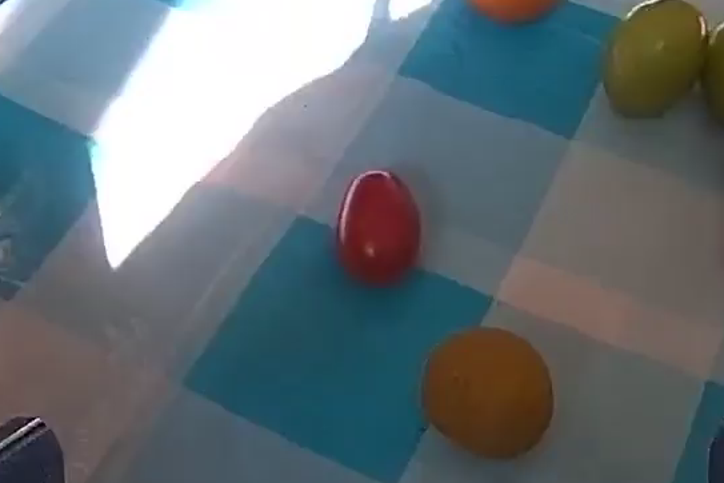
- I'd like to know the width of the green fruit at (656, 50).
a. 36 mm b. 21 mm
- a
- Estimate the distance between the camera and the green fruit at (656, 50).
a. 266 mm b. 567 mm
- a
